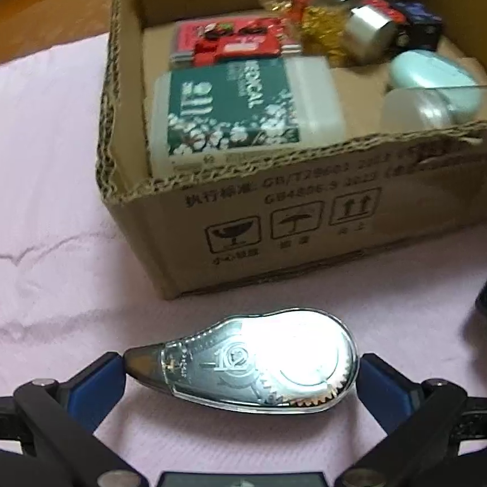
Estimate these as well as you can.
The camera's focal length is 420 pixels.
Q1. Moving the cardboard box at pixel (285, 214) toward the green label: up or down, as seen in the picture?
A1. Up

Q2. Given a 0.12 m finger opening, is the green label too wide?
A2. No

